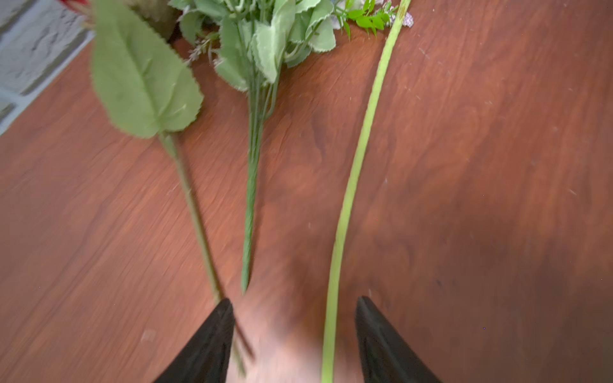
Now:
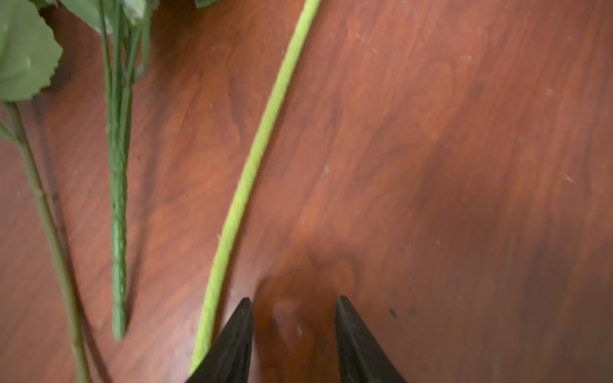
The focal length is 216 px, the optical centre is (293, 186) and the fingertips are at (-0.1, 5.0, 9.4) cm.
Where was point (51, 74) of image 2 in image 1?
[197, 113]
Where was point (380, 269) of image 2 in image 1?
[428, 253]
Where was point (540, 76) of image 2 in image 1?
[547, 116]
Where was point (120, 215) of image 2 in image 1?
[252, 204]
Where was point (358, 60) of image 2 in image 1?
[406, 104]
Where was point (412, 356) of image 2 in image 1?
[454, 315]
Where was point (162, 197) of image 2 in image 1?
[268, 196]
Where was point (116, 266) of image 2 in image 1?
[246, 240]
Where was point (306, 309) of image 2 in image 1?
[374, 277]
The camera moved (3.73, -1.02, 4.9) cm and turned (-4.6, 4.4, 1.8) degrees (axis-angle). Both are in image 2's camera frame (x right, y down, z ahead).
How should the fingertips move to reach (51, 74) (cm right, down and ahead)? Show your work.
In image 1: (197, 113)
Lens distortion: small
With the camera's turn undone = (197, 113) rotated by (4.6, -4.4, -1.8) degrees = (170, 93)
Parallax in x = 170 - 51 = 119 px
Pixels from centre = 170 - 293 = -123 px
Depth = (focal length * move right - pixels from centre * move ahead) / parallax = (216 * 3.73 - (-123) * 4.9) / 119 = (805.68 - (-602.7)) / 119 = 1408.38 / 119 = 11.8 cm
Right of the camera ~ -13.3 cm
Down from the camera ~ -5.8 cm
From the fingertips = (right, down, depth) - fingertips = (-13.3, -5.8, 11.8) - (-0.1, 5.0, 9.4) = (-13.2, -10.8, 2.4) cm
Between the fingers? no
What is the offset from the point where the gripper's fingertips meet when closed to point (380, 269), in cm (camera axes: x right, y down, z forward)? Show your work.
In image 1: (428, 253)
Lens distortion: small
With the camera's turn undone = (428, 253) rotated by (4.6, -4.4, -1.8) degrees = (405, 228)
Parallax in y = 228 - 269 = -41 px
Pixels from centre = 228 - 186 = 42 px
Depth = (focal length * move down - pixels from centre * move ahead) / parallax = (216 * (-1.02) - 42 * 4.9) / (-41) = (-220.32 - 205.8) / (-41) = -426.12 / (-41) = 10.4 cm
Right of the camera ~ 4.2 cm
Down from the camera ~ 3.8 cm
From the fingertips = (right, down, depth) - fingertips = (4.2, 3.8, 10.4) - (-0.1, 5.0, 9.4) = (4.3, -1.2, 1.0) cm
Between the fingers? maybe
